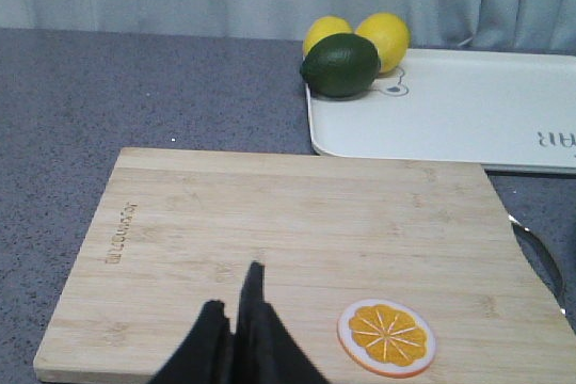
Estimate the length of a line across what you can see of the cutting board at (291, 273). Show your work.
True size ≈ 32.8 cm
Edges: (75, 262), (545, 287)
Size in pixels = √((545 - 75)² + (287 - 262)²) = 471 px
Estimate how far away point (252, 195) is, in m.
0.438
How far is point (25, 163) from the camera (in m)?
0.496
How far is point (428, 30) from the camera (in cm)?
74.6
